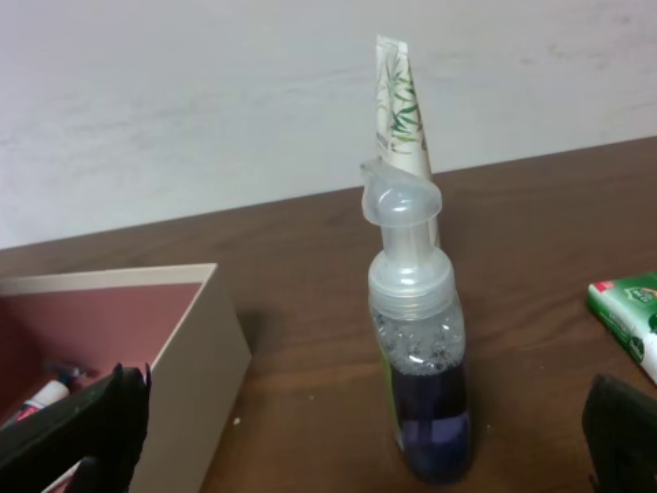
Query: Which is farther from the spot the photo was taken from, the spot at pixel (x=216, y=440) or the spot at pixel (x=162, y=323)? Tell me briefly.
Result: It's the spot at pixel (x=162, y=323).
Query: How far would I have to move to get from the spot at pixel (x=400, y=136) to the spot at pixel (x=612, y=70) in a straight line (mm)? Tell me briefly.
Result: Straight line: 426 mm.
Query: Give the 3D distance separating the spot at pixel (x=177, y=66) and the spot at pixel (x=216, y=440). Answer in mm. Tell me briefly.
Result: Close to 411 mm.
